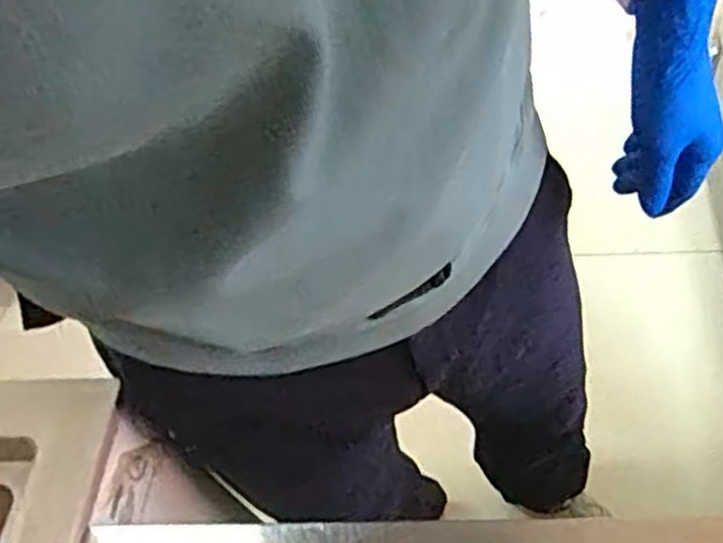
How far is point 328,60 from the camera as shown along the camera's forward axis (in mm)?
283

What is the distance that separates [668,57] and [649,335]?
1.076 m

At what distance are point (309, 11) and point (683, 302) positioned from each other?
143.8 cm

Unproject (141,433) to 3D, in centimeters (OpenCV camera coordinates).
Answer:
(-15.9, 12.5, 64.1)

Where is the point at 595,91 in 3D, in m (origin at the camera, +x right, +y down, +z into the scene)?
(0.612, -0.470, 2.008)

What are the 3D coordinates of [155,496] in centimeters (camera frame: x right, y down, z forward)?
(-15.7, 18.1, 66.6)

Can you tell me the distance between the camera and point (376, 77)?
310 millimetres

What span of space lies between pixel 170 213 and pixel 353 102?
8.5 centimetres

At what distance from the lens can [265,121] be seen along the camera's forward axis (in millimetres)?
297

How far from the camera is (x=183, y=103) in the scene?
0.887ft

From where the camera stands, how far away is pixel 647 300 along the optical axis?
1538mm

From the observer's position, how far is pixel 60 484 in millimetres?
584

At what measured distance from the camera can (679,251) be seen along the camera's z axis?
1596mm

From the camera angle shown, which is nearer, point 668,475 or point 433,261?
point 433,261

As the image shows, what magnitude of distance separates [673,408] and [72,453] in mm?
1090

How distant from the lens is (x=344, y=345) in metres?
0.509

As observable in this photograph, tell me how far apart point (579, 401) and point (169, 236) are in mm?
650

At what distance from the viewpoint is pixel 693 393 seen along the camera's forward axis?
138.4cm

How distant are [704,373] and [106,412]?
1157mm
